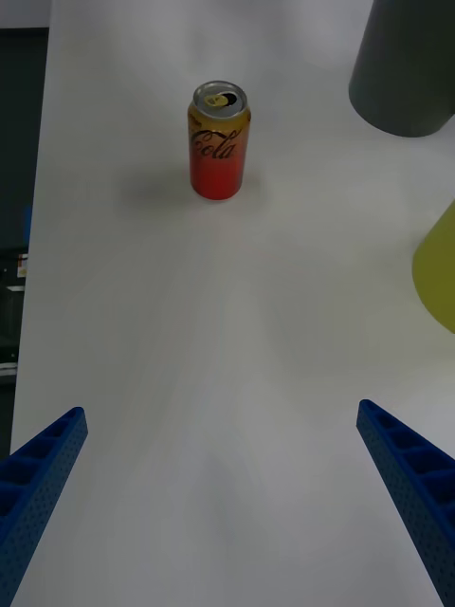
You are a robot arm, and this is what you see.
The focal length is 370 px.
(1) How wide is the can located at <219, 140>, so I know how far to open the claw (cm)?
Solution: 6.2 centimeters
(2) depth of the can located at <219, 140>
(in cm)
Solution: 37.3 centimeters
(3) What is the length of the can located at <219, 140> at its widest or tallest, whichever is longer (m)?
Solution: 0.127 meters
